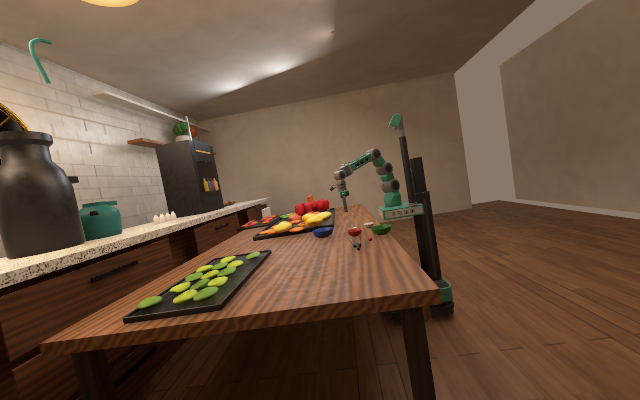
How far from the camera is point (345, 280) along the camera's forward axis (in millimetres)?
1258

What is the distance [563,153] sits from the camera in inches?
201.36

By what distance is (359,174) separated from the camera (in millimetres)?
6590

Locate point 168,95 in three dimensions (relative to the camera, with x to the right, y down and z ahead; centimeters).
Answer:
(-267.7, -184.6, 487.4)

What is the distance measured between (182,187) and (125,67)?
5.992 feet

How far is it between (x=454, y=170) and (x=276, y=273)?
6.054 metres

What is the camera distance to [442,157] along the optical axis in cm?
643.4

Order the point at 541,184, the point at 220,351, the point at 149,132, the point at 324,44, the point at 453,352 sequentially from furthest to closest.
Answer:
the point at 541,184
the point at 149,132
the point at 324,44
the point at 220,351
the point at 453,352

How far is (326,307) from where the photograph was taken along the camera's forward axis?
1.052 meters

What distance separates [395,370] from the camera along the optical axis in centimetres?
171.2

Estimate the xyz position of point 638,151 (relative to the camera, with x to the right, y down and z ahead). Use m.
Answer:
(4.446, -0.677, 3.850)

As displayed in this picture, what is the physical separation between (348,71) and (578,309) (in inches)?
186.55

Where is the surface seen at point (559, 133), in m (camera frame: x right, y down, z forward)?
(4.453, -1.236, 5.129)

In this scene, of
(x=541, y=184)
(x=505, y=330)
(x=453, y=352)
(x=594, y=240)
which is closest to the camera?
(x=453, y=352)

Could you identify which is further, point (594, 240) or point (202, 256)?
point (594, 240)

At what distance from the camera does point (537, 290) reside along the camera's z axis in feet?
7.734

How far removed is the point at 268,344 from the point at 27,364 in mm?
1415

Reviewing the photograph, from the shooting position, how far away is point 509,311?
2.124 meters

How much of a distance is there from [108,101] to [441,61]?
19.133 ft

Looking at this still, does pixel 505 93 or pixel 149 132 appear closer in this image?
pixel 149 132

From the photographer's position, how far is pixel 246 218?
489.3cm

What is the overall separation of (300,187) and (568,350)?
556.5 centimetres

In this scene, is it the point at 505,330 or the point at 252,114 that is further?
the point at 252,114
